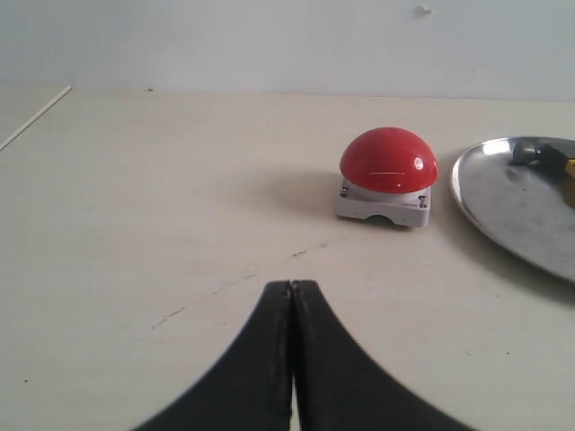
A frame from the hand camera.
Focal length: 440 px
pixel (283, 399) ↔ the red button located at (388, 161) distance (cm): 29.8
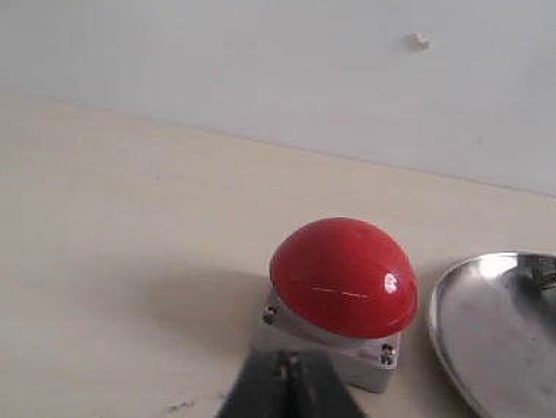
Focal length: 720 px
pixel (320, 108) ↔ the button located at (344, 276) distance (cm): 32.9
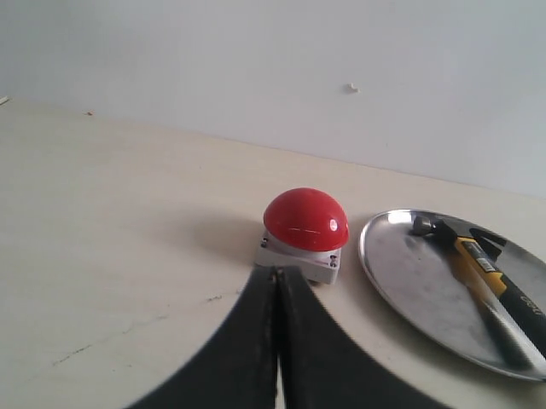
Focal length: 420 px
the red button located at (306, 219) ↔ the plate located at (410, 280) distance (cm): 15.9
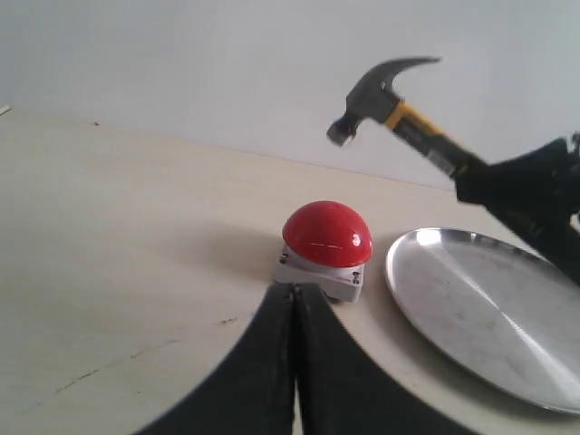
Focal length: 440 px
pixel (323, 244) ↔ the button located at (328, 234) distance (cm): 0.9
